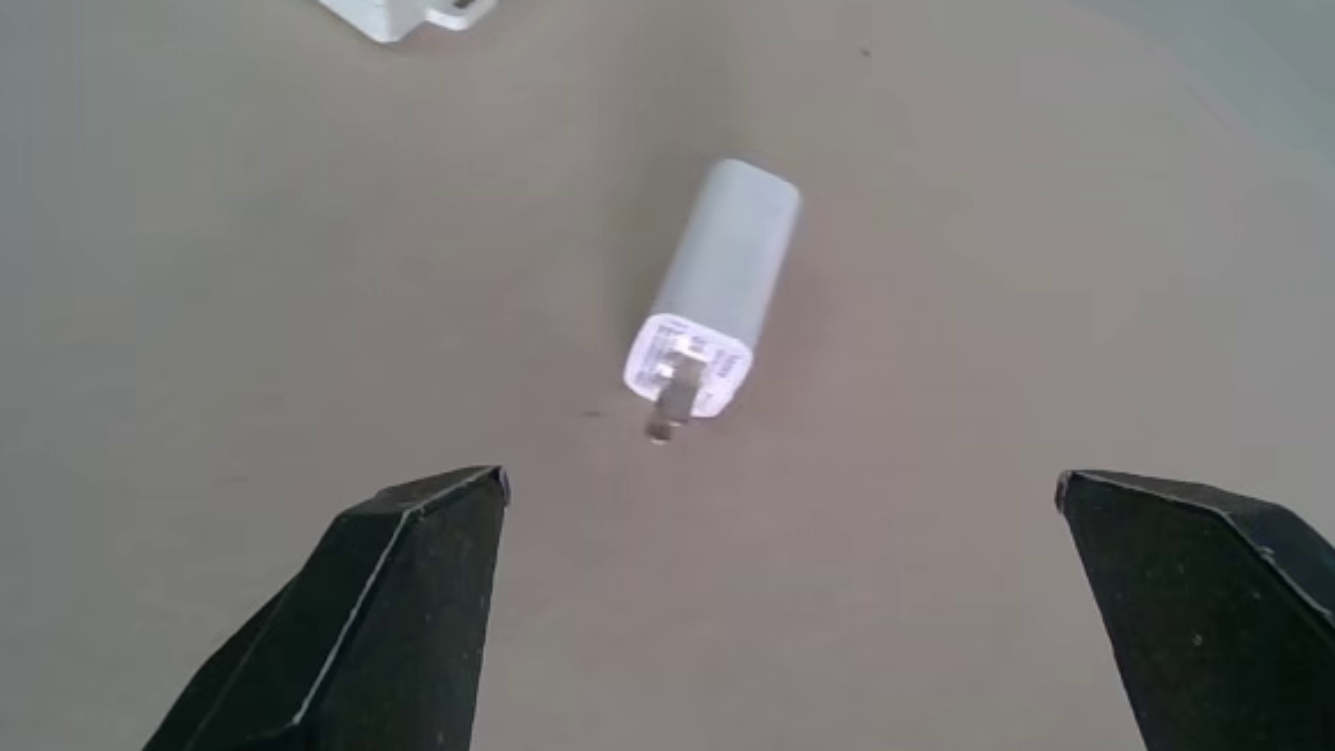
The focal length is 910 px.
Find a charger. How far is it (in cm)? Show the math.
Location: (691, 355)
Edges: (655, 438), (771, 177)
Apparent span = √((771 − 655)² + (438 − 177)²) = 286 px
Physical span ≈ 6.8 cm
Distance = focal length × physical span ÷ apparent span = 910 × 6.8 ÷ 286 = 21.6 cm
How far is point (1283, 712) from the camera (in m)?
0.067
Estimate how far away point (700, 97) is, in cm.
26.0
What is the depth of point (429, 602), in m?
0.078
